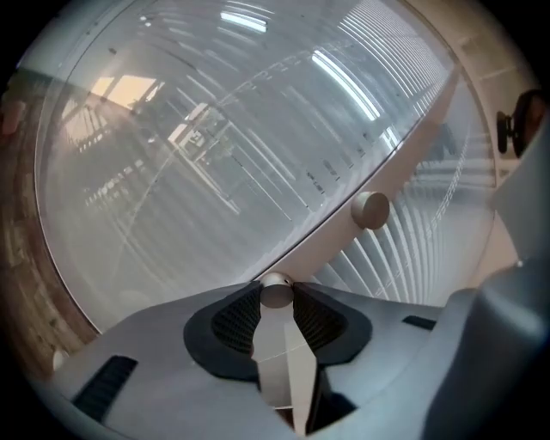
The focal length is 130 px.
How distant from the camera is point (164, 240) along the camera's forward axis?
12.8 centimetres

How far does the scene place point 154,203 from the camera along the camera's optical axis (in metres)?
0.129

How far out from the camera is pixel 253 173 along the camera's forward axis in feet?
0.379

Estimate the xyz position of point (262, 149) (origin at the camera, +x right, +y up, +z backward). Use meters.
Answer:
(-0.012, 0.065, -0.111)

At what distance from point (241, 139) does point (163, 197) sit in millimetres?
118

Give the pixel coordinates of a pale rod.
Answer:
(277, 293)

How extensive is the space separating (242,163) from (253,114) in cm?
5.2

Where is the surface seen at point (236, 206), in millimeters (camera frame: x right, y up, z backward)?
(-36, 12, -118)

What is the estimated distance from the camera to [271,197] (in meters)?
0.119

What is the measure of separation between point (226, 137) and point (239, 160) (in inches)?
1.06

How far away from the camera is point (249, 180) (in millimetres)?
116

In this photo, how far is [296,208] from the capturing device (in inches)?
4.85

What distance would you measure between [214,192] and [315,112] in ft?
0.428

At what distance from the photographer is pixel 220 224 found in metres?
0.120

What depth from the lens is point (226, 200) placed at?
116 mm
